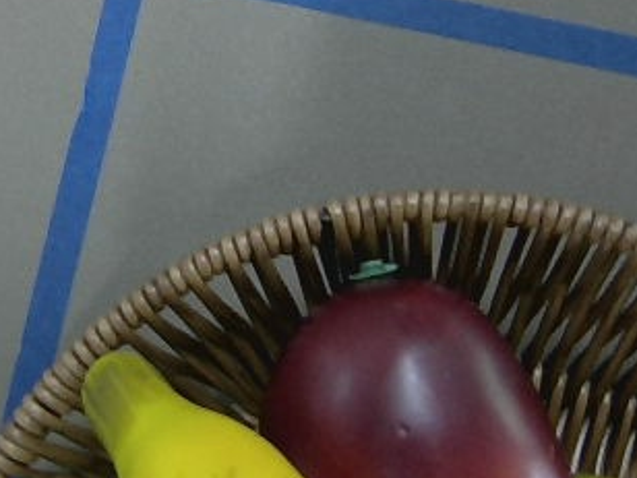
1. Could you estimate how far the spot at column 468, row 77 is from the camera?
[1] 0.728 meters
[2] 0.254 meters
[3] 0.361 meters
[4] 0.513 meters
[2]
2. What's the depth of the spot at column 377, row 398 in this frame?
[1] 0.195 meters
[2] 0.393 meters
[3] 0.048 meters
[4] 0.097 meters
[1]
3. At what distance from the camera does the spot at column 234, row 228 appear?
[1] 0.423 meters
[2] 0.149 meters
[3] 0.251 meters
[3]
